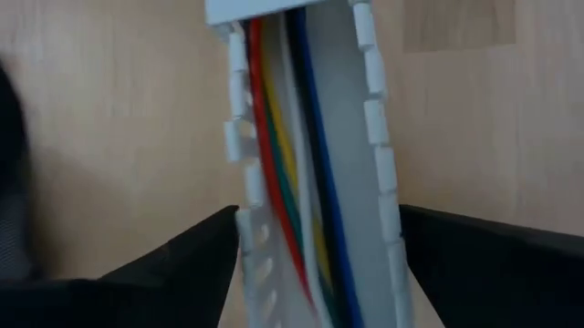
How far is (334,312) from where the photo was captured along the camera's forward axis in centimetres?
12.0

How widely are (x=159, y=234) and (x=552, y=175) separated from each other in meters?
0.177

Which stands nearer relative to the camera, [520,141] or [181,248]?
[181,248]

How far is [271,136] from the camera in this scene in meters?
0.118

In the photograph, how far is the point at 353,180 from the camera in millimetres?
118

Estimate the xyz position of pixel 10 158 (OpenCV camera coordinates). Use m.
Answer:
(-0.156, -0.005, 0.161)

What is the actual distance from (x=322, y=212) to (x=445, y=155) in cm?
5.7

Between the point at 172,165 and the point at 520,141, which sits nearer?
the point at 520,141

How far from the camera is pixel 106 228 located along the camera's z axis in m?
0.156

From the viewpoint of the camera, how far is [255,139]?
4.60 inches

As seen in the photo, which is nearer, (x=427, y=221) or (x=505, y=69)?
(x=427, y=221)

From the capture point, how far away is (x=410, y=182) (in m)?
0.126

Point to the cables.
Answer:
(292,182)

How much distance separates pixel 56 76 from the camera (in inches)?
6.36

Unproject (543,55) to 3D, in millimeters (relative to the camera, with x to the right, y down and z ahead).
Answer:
(98, -44, 115)

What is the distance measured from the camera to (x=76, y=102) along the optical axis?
0.159 meters

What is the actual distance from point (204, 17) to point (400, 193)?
12.4cm

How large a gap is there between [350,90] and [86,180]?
5.75 inches
